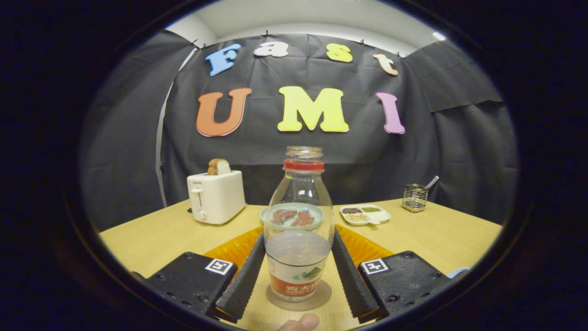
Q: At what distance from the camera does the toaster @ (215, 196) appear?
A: Approx. 356 mm
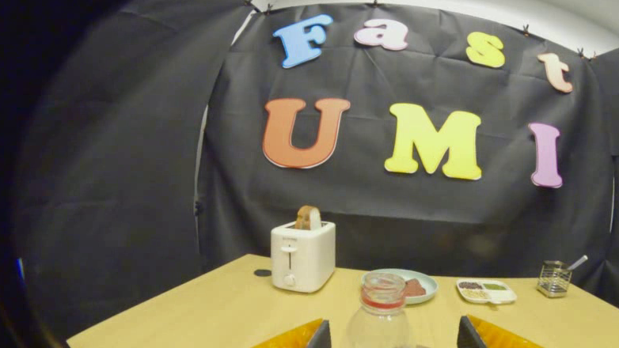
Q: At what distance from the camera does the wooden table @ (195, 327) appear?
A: Approx. 345 mm
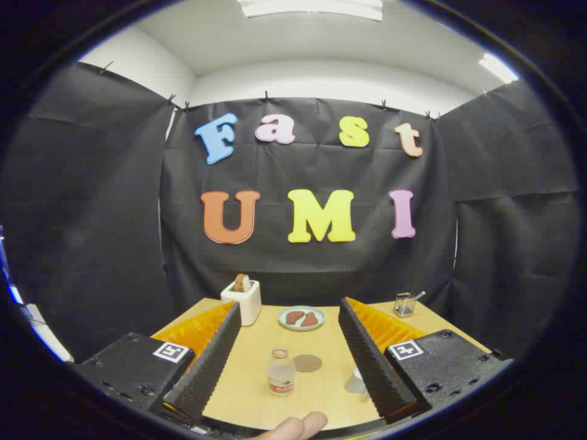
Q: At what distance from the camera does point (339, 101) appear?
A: Approx. 1088 mm
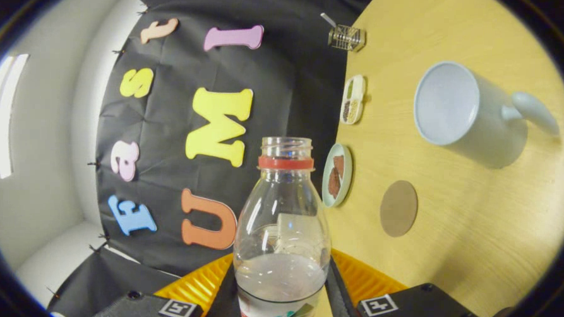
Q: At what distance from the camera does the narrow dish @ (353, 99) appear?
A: Approx. 536 mm
